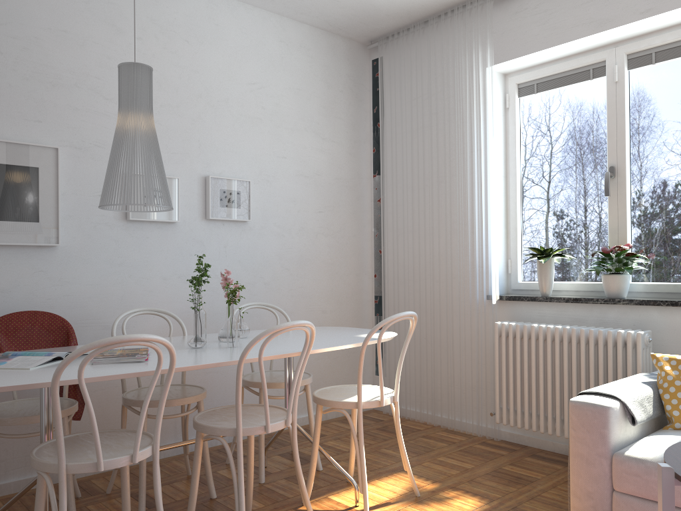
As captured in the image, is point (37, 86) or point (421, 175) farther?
point (421, 175)

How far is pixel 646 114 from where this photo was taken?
3.41m

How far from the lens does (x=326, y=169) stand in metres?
4.42

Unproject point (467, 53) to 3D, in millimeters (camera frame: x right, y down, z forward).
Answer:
(843, -1412, 3923)

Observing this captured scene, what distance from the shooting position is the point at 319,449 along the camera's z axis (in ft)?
9.44

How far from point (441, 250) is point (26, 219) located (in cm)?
256

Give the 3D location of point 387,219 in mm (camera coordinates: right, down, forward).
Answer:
(356, -354, 4480)

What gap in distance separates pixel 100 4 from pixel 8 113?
837mm

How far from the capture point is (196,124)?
3.71 metres

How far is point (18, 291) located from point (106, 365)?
1209mm

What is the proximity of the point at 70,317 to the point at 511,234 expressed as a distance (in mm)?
2801

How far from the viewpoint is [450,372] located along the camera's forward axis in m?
4.05

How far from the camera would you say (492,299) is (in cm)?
380

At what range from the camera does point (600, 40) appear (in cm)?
347

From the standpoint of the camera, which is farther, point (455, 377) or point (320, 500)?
point (455, 377)

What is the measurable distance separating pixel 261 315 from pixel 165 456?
1064 millimetres

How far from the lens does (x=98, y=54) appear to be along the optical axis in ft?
10.9

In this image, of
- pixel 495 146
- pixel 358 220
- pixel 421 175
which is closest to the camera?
pixel 495 146

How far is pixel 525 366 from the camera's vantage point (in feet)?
11.4

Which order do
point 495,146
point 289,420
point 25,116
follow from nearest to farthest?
1. point 289,420
2. point 25,116
3. point 495,146

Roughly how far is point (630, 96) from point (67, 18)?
3.22 m

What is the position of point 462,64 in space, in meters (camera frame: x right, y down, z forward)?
(0.82, -1.35, 3.96)

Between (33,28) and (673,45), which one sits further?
(673,45)
